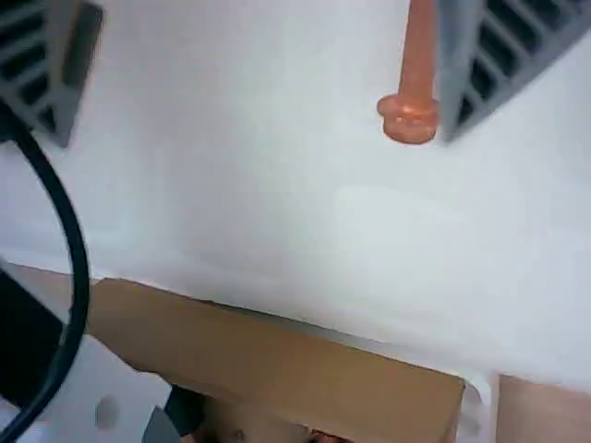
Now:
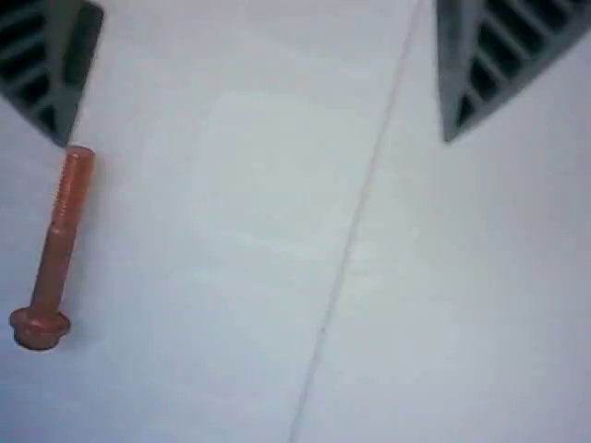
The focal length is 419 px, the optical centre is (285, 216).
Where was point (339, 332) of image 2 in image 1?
out of view
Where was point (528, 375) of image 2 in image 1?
out of view
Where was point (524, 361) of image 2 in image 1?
out of view
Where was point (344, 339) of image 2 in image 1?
out of view
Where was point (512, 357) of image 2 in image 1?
out of view
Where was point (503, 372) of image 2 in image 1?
out of view
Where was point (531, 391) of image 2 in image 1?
out of view
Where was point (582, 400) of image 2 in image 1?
out of view
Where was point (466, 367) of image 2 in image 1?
out of view
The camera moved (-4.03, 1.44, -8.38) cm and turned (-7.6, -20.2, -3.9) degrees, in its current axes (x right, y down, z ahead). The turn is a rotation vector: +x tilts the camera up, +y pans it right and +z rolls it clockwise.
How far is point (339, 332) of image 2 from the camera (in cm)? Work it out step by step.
Match in image 1: out of view, so can't triangulate
Depth by eye ≈ 29.3 cm
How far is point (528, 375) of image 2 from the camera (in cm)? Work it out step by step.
Match in image 1: out of view, so can't triangulate
Depth by eye ≈ 29.3 cm
